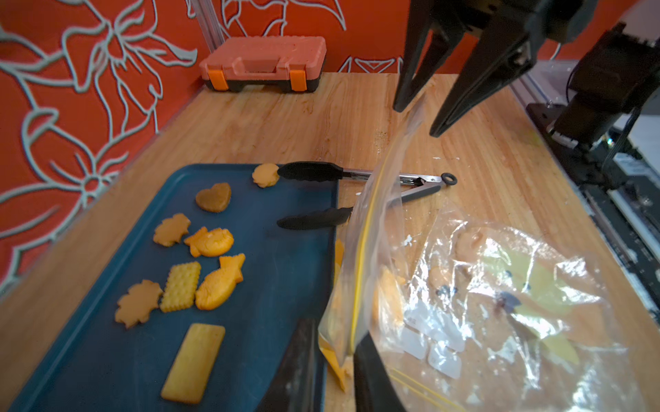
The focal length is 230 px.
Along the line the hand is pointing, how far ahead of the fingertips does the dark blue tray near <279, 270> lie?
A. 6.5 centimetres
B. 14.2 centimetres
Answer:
B
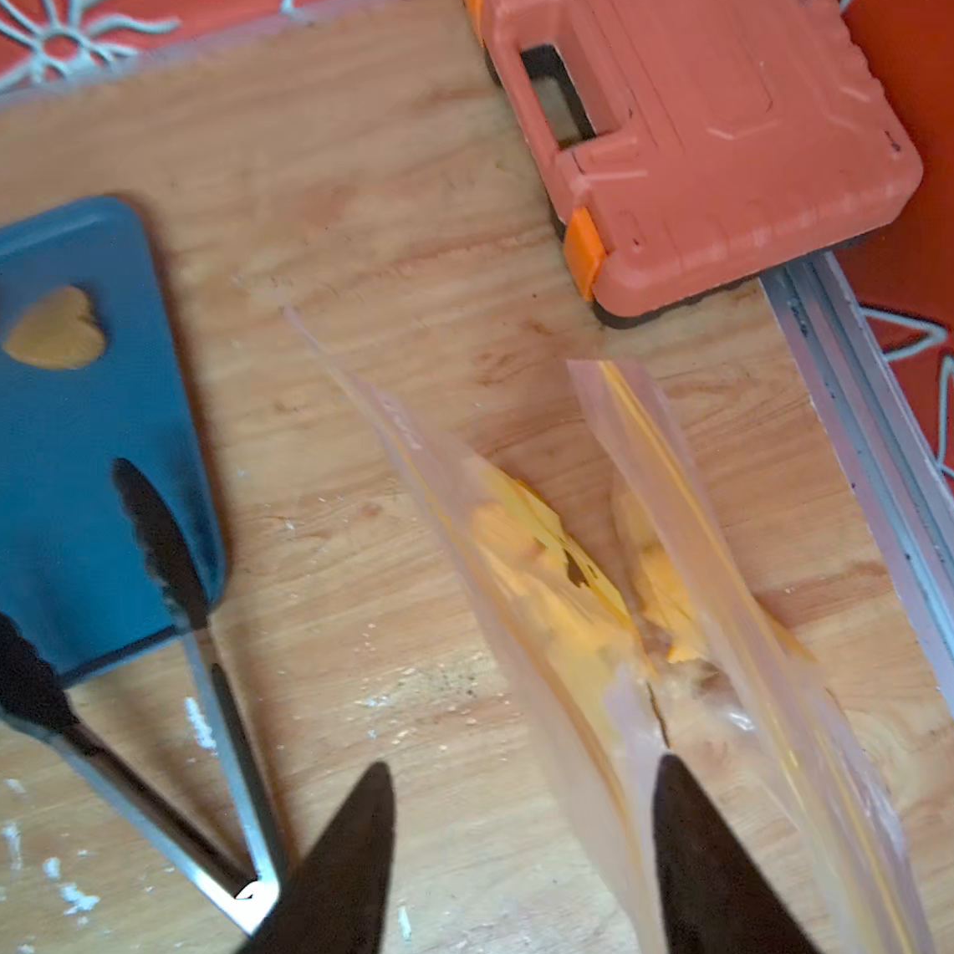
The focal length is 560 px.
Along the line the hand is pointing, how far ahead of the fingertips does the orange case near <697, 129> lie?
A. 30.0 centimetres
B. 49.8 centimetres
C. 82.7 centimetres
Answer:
A
